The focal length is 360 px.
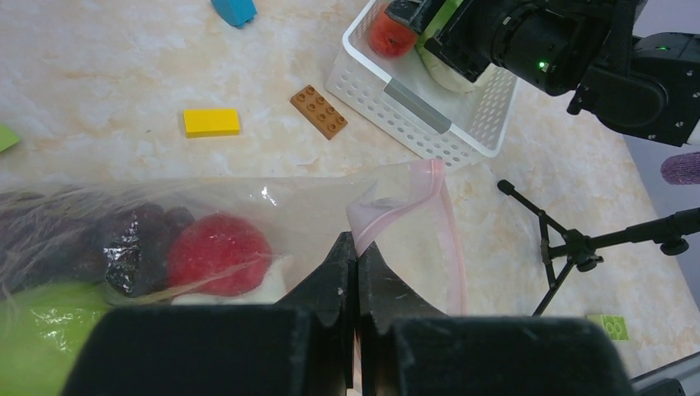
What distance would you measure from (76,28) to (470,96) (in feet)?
1.571

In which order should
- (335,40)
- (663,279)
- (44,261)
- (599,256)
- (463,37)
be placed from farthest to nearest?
(663,279) → (599,256) → (335,40) → (463,37) → (44,261)

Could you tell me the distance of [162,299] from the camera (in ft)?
0.892

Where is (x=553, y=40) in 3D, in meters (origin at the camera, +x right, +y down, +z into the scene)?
(0.155, -0.124, 0.277)

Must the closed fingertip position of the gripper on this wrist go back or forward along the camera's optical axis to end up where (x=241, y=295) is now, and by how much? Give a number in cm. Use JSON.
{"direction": "forward", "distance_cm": 14.7}

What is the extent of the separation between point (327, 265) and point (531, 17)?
0.295 m

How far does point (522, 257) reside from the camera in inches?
18.51

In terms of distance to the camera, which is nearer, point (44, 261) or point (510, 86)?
point (44, 261)

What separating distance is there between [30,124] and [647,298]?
2.621ft

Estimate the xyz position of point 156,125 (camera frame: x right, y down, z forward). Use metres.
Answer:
(-0.190, -0.069, 0.338)

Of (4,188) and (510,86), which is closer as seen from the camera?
(4,188)

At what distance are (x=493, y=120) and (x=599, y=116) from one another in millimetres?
210

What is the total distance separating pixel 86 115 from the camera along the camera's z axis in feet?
1.038

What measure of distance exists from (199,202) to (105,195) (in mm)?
72

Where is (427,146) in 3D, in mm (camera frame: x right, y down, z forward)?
(86, -63, 431)

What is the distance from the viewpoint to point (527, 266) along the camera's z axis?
18.43 inches

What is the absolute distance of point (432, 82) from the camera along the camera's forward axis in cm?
51.1

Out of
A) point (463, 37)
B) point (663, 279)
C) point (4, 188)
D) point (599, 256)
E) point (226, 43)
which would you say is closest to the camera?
point (4, 188)

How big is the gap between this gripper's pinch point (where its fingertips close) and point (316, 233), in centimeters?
20.7

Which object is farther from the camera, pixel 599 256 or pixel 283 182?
pixel 599 256

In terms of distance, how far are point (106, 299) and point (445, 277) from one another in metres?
0.323

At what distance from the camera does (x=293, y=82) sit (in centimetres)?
41.9

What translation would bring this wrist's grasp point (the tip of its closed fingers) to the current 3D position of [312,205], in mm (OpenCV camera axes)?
(-44, -12, 216)

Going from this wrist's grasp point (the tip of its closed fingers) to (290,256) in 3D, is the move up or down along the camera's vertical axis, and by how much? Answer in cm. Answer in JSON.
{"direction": "down", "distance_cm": 3.4}

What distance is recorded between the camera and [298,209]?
1.167 ft

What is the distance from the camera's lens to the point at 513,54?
30.4 centimetres

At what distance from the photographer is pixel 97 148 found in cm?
31.1
